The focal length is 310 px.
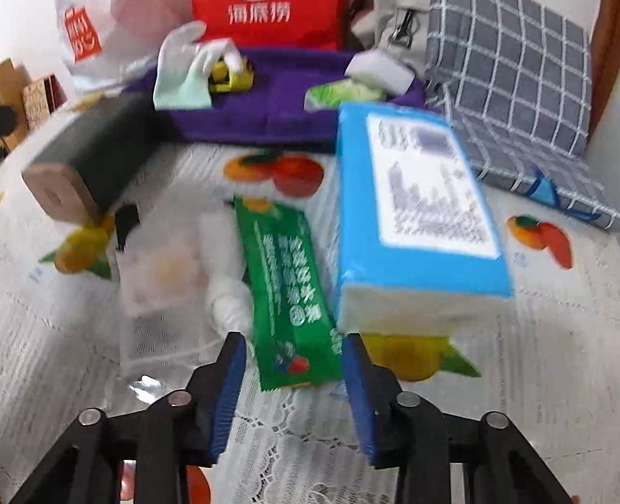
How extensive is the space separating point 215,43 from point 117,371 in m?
0.356

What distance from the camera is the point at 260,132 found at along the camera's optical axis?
0.797 feet

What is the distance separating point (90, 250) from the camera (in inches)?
7.56

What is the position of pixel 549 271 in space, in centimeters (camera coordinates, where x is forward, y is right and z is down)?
(19.6, 20.0, 1.4)

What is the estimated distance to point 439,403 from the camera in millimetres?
140

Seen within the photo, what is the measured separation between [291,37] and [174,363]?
0.431 m

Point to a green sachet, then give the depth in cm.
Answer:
(288, 293), 16.5 cm

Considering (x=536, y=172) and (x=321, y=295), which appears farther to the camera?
(x=536, y=172)

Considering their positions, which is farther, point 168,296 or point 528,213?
point 528,213

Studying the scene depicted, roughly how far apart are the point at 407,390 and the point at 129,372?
0.509 ft

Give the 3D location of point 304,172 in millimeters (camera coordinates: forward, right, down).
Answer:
(246, -4, -66)

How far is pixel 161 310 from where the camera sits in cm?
16.6

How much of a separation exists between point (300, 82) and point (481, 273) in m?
0.337

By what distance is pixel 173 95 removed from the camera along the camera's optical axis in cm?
28.7

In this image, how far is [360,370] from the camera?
8.7cm

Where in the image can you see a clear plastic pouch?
(159, 283)

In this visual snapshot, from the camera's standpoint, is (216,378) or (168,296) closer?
(216,378)

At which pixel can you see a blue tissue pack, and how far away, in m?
[417, 214], 0.142 m

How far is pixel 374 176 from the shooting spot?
0.517ft

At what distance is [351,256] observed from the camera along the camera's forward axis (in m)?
0.128
